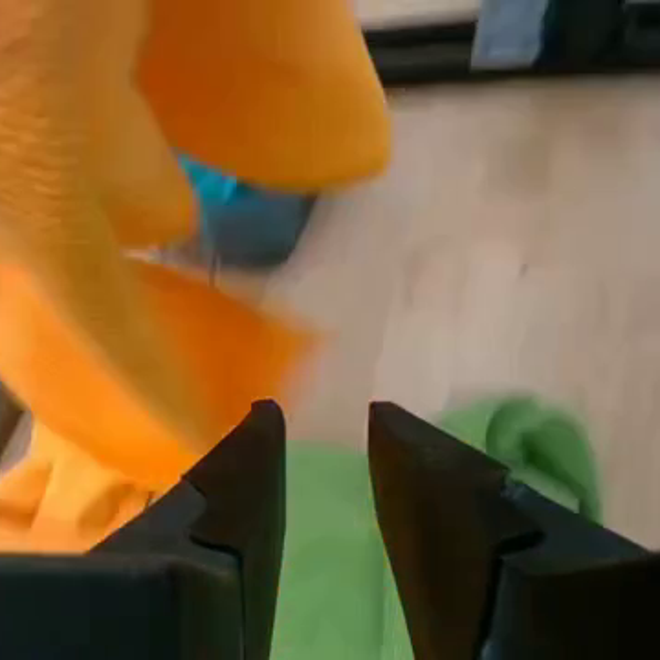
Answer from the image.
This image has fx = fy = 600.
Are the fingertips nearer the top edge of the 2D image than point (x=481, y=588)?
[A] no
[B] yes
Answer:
[B] yes
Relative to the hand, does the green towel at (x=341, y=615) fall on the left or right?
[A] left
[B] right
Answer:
[B] right
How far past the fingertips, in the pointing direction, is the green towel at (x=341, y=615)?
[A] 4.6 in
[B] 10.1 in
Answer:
[A] 4.6 in
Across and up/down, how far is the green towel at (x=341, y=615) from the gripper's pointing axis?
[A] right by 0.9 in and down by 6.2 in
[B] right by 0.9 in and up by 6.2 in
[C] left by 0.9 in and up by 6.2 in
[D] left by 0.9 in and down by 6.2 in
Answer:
[A] right by 0.9 in and down by 6.2 in
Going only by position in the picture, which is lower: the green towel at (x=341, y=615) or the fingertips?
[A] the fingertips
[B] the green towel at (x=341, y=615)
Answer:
[B] the green towel at (x=341, y=615)
